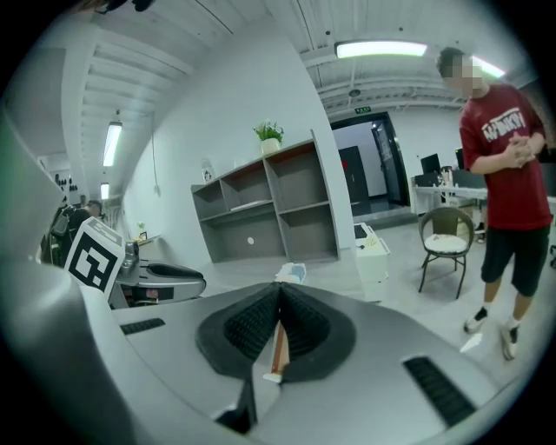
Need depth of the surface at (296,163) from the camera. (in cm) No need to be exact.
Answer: 64 cm
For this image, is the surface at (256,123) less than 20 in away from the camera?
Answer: no
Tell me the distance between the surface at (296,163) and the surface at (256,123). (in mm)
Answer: 360 mm
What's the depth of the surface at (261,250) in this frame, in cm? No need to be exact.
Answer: 84 cm
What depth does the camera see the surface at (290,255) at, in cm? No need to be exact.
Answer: 67 cm
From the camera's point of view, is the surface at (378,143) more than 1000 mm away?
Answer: yes
